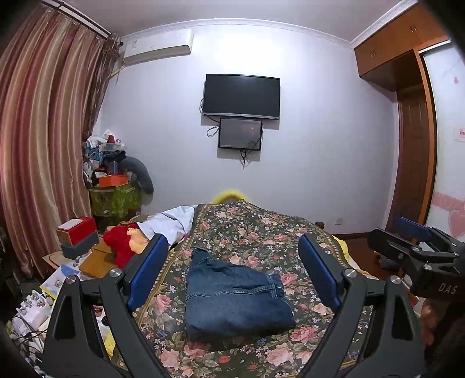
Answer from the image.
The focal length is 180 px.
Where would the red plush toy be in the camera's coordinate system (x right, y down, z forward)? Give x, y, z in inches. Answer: (-17.9, 8.8, 24.1)
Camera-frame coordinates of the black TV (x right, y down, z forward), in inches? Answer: (3.6, -34.7, 61.9)
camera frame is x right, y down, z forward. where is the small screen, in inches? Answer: (2.7, -19.8, 64.3)
